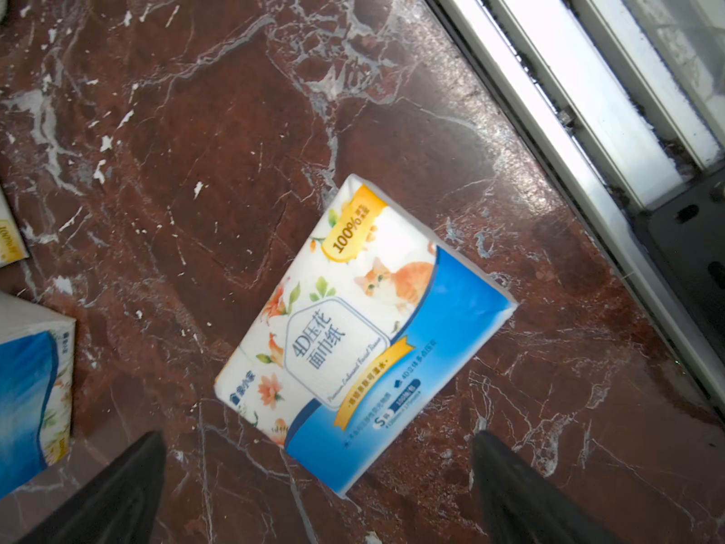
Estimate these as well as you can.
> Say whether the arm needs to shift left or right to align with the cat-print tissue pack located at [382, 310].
Should be right.
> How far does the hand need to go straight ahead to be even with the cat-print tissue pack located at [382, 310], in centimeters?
About 5.0 cm.
